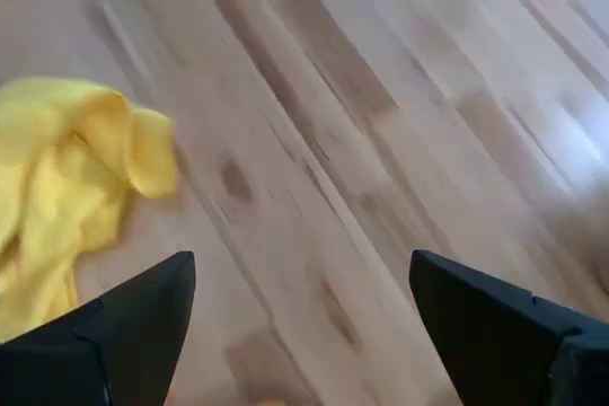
[request] For alignment with the near-centre towel at 18,192, what lateral step should the arm take (cm)? Digits only. Count right as positive.
[reply] -17.1
[request] Along the gripper's forward direction, how far do the fingertips have left to the near-centre towel at 18,192 (cm)? Digits only.
[reply] 12.1
